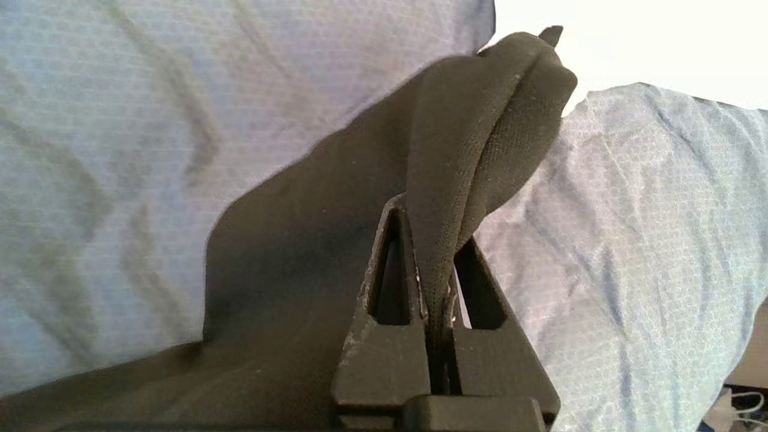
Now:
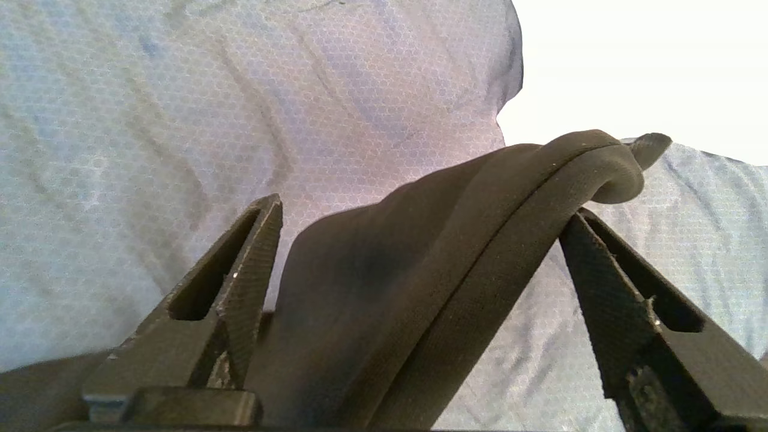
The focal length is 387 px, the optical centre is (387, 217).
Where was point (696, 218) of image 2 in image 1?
[691, 172]
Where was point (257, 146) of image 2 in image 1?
[167, 123]
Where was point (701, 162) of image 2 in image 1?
[694, 110]
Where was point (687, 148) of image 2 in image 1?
[678, 94]
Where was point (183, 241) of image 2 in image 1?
[74, 256]
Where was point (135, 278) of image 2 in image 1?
[5, 313]
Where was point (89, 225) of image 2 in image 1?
out of view
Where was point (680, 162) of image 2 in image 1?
[672, 111]
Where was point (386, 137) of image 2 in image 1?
[335, 101]
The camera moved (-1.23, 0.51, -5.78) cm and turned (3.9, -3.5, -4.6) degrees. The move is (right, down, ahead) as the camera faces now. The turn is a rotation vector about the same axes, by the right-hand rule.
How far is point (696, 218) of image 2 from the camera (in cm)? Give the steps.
In image 1: (691, 172)
Lens distortion: small
Without the rotation = (691, 172) rotated by (-3.9, 3.5, 4.6) degrees = (732, 223)
Shift in x = 732 − 696 = 36 px
Pixels from centre = 732 − 387 = 345 px
Depth = (focal length × move right − pixels from centre × move ahead) ÷ shift = (387 × (-1.23) − 345 × (-5.78)) ÷ 36 = (-476.01 − (-1994.1)) ÷ 36 = 1518.09 ÷ 36 = 42.2 cm
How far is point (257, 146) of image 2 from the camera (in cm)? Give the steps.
In image 1: (167, 123)
Lens distortion: small
Without the rotation = (167, 123) rotated by (-3.9, 3.5, 4.6) degrees = (207, 137)
Shift in x = 207 − 257 = -50 px
Pixels from centre = 207 − 387 = -180 px
Depth = (focal length × move right − pixels from centre × move ahead) ÷ shift = (387 × (-1.23) − (-180) × (-5.78)) ÷ (-50) = (-476.01 − 1040.4) ÷ (-50) = -1516.41 ÷ (-50) = 30.3 cm
